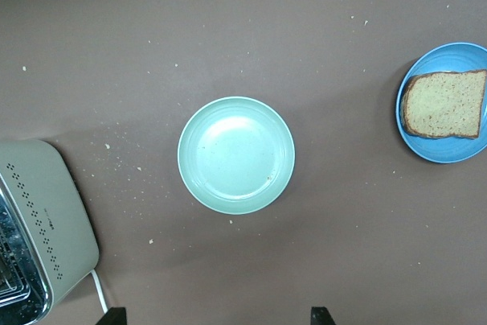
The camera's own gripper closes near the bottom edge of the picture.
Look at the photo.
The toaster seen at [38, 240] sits 34.3 cm from the gripper's fingertips.
